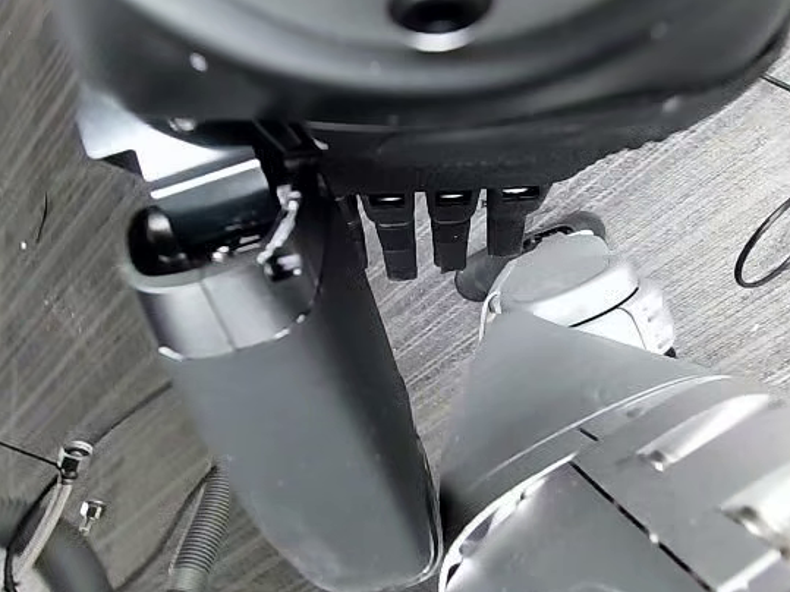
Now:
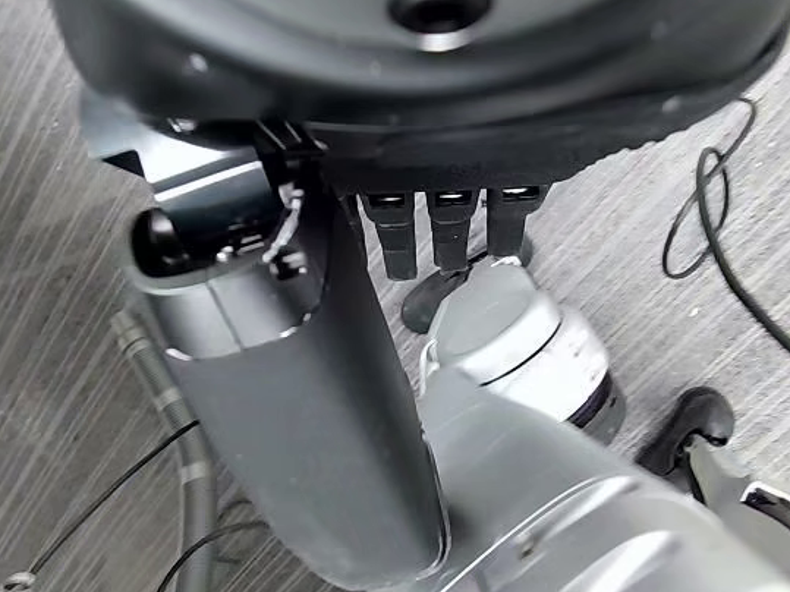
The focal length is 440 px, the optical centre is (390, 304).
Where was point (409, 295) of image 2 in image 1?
[468, 259]
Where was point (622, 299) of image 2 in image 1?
[683, 302]
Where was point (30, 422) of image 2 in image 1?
[74, 316]
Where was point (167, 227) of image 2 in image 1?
on the gripper
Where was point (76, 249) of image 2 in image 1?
hidden
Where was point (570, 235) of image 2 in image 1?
[646, 227]
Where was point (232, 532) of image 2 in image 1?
hidden
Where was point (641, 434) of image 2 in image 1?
hidden
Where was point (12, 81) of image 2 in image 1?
out of view
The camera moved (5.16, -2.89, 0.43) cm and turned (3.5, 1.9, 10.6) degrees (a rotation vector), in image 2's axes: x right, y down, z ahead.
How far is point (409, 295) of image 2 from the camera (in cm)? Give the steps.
Match in image 1: (468, 259)
Lens distortion: small
With the camera's turn undone = (468, 259) rotated by (-3.5, -1.9, -10.6) degrees = (446, 274)
Shift in x = 446 - 409 = 37 px
Pixels from centre = 446 - 390 = 56 px
Depth = (focal length × move right - pixels from centre × move ahead) / shift = (440 × 5.16 - 56 × 0.43) / 37 = (2270.4 - 24.08) / 37 = 2246.32 / 37 = 60.7 cm
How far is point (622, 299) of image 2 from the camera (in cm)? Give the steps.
Match in image 1: (683, 302)
Lens distortion: small
With the camera's turn undone = (683, 302) rotated by (-3.5, -1.9, -10.6) degrees = (659, 277)
Shift in x = 659 - 622 = 37 px
Pixels from centre = 659 - 390 = 269 px
Depth = (focal length × move right - pixels from centre × move ahead) / shift = (440 × 5.16 - 269 × 0.43) / 37 = (2270.4 - 115.67) / 37 = 2154.73 / 37 = 58.2 cm
